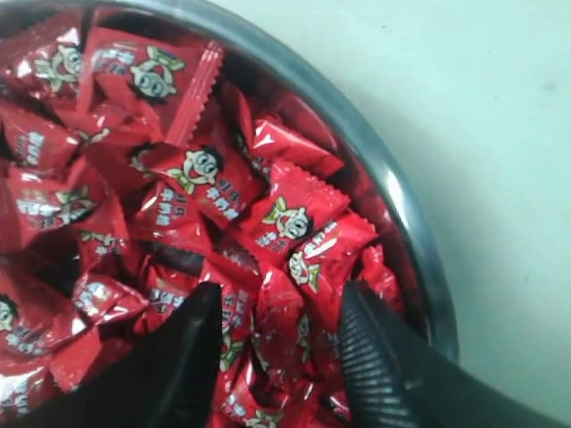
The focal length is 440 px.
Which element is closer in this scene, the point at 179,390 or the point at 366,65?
the point at 179,390

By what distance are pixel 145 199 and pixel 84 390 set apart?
8.4 centimetres

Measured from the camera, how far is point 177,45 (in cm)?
12.7

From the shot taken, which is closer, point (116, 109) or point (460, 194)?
point (116, 109)

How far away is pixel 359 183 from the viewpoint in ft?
0.442

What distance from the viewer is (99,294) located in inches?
5.72

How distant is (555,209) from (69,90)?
6.56 inches

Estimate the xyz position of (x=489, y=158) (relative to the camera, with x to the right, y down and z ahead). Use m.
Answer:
(0.072, -0.013, 0.155)

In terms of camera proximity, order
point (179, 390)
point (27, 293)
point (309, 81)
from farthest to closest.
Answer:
point (27, 293) > point (309, 81) > point (179, 390)

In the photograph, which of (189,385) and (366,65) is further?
(366,65)

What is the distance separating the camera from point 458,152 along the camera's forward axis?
0.509 feet

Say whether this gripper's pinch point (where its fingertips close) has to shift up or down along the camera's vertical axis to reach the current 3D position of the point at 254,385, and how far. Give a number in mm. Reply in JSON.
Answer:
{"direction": "down", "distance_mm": 29}

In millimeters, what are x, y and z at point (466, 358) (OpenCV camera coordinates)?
(67, 60, 163)

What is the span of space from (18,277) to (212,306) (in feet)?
0.263

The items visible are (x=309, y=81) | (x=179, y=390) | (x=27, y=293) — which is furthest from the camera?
(x=27, y=293)

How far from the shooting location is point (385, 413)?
79mm

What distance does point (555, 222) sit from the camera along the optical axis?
0.155 m

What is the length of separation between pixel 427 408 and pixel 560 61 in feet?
0.445

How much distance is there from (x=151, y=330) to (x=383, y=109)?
0.364 ft

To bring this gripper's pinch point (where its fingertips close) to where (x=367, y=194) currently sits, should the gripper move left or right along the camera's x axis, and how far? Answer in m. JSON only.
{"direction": "right", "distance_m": 0.026}

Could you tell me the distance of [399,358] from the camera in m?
0.080

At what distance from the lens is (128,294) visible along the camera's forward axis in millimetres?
145

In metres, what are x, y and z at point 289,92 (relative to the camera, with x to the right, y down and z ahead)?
(0.002, -0.030, 0.127)

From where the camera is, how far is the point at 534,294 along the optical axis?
159 millimetres

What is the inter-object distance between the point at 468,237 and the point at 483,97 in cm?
4.9

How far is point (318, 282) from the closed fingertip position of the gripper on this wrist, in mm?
27

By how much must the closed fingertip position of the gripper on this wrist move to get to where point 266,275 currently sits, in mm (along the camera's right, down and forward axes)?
(-6, -4, 32)
